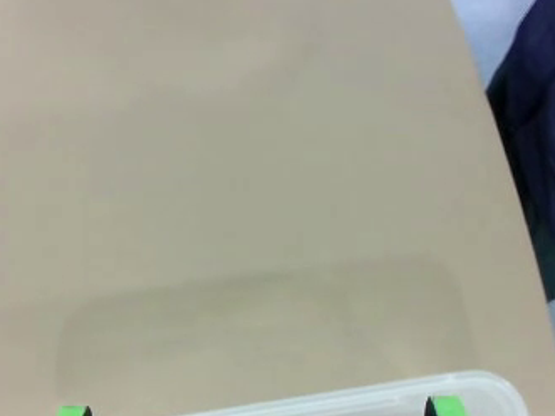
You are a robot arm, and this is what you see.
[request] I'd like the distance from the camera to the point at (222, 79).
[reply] approximately 558 millimetres
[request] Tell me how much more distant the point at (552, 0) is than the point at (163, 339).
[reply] approximately 164 millimetres
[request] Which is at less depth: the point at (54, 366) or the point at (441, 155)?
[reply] the point at (54, 366)
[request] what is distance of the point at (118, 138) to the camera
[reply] approximately 529 millimetres
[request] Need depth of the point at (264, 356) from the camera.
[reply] approximately 472 millimetres
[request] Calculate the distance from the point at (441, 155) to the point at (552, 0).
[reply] approximately 268 millimetres
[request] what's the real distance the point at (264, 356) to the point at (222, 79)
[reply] approximately 254 millimetres
